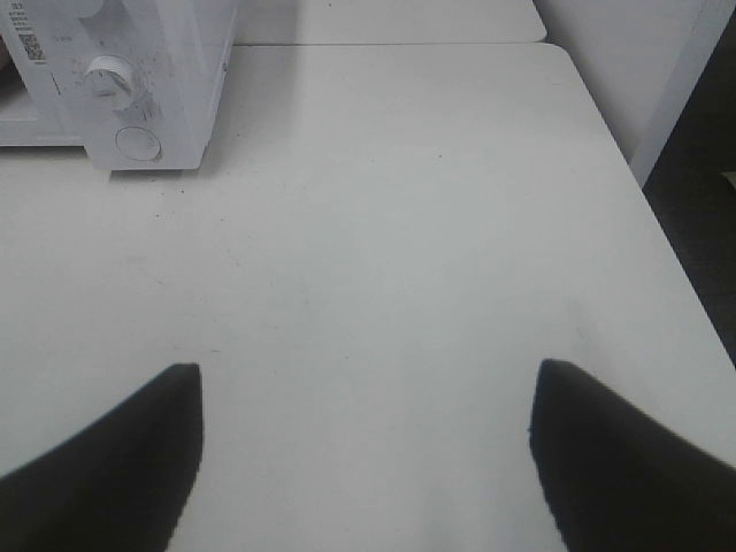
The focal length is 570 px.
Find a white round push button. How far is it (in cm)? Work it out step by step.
Location: (139, 144)
Opposite edges: (116, 143), (159, 143)
Size in the image = 159 - 116 = 43 px
True size: about 3.6 cm
Distance from the camera = focal length * true size / size in the image = 570 * 3.6 / 43 = 47.7 cm
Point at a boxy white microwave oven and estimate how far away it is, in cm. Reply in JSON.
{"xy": [113, 77], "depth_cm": 42.7}
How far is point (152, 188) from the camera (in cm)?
52.5
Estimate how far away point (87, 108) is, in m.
0.466
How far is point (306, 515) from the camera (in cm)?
33.9
